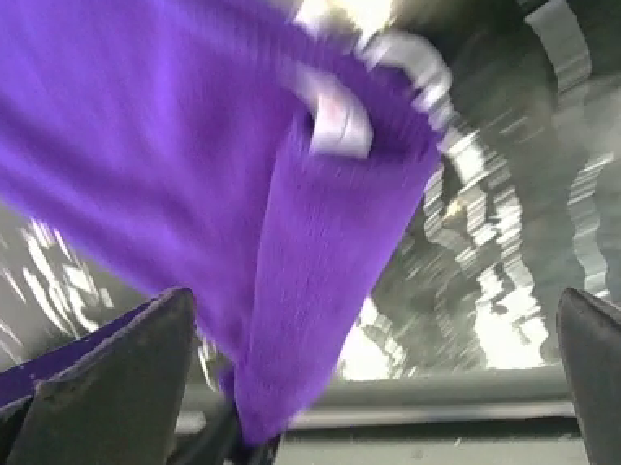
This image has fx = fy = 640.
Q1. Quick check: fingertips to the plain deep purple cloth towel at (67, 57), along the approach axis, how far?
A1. Looks like 11.8 cm.

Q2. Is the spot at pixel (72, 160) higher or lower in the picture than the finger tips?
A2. The spot at pixel (72, 160) is higher in the picture.

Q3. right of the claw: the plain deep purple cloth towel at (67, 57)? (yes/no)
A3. No

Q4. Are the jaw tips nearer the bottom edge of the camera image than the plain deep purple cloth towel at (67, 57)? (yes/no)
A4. Yes.

